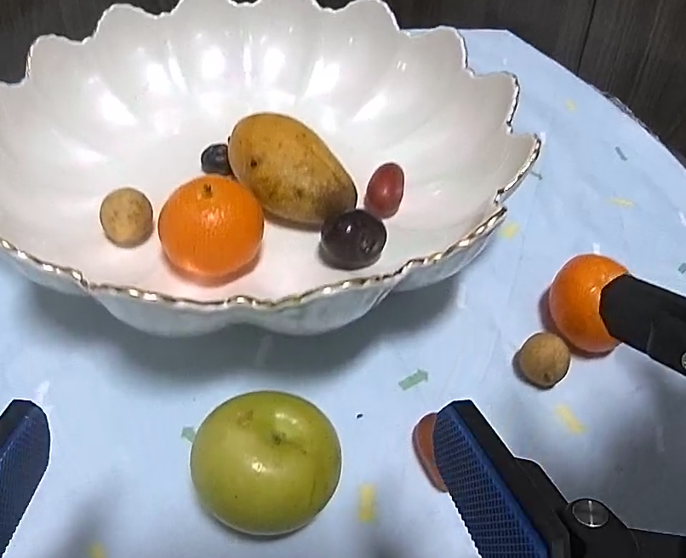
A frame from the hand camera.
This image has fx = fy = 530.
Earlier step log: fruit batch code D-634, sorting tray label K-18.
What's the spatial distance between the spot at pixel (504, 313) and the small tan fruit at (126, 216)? 18.1 cm
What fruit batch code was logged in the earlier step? The fruit batch code logged was D-634.
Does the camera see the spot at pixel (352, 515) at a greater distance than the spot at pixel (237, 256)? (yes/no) no
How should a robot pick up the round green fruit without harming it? Grip it gently around its sides and lift slowly so it doesn't bruise or roll away.
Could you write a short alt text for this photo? A scalloped white bowl with assorted fruit sits on a light blue tablecloth, with more fruit and robot gripper parts nearby.
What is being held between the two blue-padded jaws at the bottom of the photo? nothing, they're open
